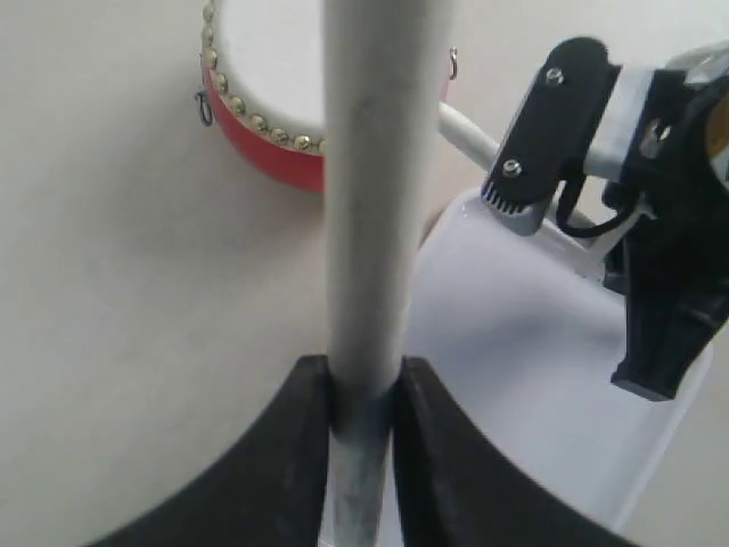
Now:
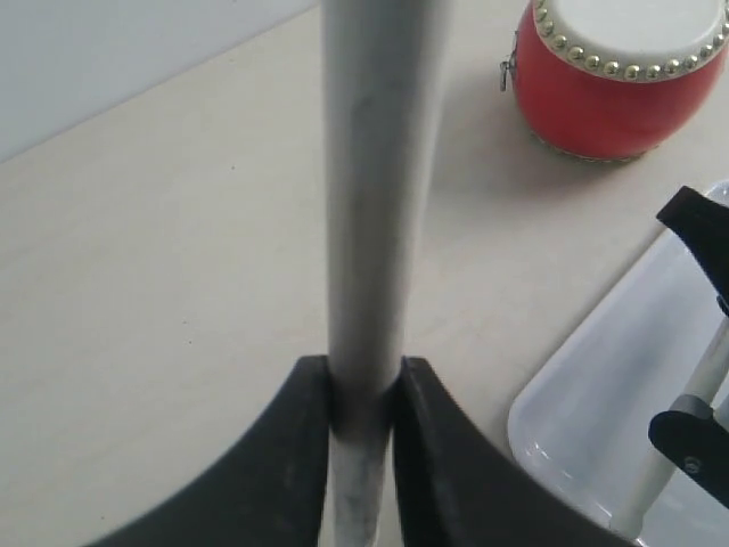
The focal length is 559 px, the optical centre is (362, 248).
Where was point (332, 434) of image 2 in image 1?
on the gripper
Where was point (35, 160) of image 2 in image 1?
out of view
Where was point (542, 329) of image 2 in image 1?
hidden
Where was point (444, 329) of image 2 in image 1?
[197, 420]
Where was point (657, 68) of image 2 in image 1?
hidden
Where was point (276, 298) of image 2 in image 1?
out of view
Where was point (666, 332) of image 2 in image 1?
hidden
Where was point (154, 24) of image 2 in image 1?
out of view
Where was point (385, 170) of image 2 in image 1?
moved
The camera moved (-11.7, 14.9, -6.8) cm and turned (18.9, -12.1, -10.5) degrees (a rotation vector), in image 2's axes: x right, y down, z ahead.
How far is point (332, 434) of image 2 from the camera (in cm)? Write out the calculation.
Match in image 1: it moves with the camera, so can't triangulate
Depth: about 11.1 cm
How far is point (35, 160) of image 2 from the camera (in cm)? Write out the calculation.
Match in image 1: out of view, so can't triangulate
Depth: about 49.8 cm
